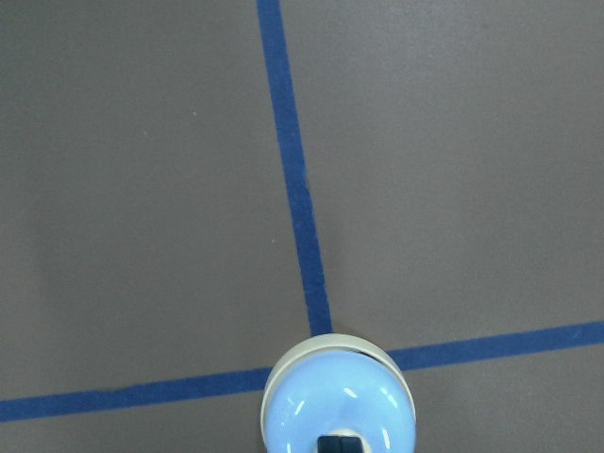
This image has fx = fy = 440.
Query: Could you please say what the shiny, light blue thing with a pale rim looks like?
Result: A glossy rounded dome
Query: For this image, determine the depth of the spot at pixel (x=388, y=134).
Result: 19.0 cm
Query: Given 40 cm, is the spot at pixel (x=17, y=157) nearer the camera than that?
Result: yes
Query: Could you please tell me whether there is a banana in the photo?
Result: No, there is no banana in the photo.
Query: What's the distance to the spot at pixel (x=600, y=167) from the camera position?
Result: 18.9 cm
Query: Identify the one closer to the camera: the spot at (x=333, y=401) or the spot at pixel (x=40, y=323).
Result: the spot at (x=333, y=401)
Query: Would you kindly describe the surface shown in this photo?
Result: It is a plain, flat grey surface marked with dark blue lines.
